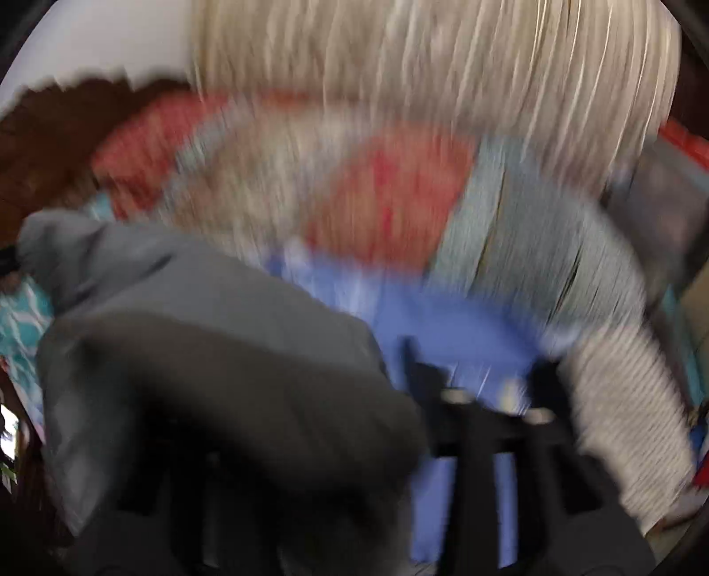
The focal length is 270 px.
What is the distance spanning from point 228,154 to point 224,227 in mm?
216

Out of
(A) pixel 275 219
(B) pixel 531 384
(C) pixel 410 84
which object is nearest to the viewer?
(B) pixel 531 384

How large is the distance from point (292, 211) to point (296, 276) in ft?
0.466

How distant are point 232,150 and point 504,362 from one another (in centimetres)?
81.1

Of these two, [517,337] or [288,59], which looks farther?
[288,59]

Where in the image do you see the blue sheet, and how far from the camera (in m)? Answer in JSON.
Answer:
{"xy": [443, 319], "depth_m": 0.499}

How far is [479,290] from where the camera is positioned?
50.0 centimetres

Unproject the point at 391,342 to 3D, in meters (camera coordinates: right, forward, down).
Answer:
(0.064, 0.481, 0.111)

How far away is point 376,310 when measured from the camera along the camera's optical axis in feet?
1.681

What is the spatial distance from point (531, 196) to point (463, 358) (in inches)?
17.93

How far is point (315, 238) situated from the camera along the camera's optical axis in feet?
1.778

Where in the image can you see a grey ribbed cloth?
(620, 398)

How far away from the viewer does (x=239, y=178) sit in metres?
0.584

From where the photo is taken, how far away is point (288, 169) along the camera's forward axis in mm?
577

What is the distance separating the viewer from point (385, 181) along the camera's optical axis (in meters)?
0.574

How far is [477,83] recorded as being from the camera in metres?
0.781

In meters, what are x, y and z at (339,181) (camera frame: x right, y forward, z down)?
(-0.038, 0.567, -0.219)

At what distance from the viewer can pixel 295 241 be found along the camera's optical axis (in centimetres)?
54.5

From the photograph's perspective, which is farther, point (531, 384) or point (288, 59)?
point (288, 59)
